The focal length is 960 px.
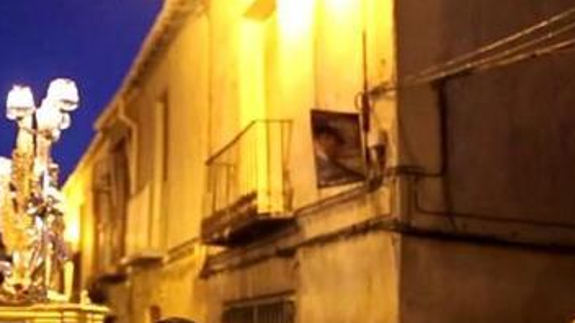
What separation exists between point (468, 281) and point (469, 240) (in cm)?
35

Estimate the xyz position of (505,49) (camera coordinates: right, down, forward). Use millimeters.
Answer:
(1859, -954, 8907)

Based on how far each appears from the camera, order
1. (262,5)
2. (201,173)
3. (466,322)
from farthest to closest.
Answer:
(201,173) → (262,5) → (466,322)

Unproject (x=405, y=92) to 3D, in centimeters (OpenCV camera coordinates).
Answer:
(97, -57, 842)

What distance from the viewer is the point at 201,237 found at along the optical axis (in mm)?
12145

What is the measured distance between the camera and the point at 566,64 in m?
9.33

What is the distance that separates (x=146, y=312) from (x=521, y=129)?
9.91 m

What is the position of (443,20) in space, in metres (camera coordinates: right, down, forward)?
(1.31, -1.21, 8.78)

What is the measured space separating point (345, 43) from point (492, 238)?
2261 mm

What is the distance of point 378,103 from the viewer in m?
8.52

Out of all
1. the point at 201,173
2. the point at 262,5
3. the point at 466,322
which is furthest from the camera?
the point at 201,173

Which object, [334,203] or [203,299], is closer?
[334,203]

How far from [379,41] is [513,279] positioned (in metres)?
2.33

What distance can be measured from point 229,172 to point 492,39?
3927 mm

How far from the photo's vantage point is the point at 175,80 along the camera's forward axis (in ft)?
52.6

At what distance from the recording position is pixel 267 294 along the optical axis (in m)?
11.0

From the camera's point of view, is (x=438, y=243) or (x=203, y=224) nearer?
(x=438, y=243)

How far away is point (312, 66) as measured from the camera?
32.7ft

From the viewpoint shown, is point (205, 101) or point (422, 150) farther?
point (205, 101)

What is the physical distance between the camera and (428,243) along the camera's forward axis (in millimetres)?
8195

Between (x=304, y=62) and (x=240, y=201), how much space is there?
1789 millimetres

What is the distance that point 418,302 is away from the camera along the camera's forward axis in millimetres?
8003

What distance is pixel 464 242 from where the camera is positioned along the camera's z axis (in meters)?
8.36
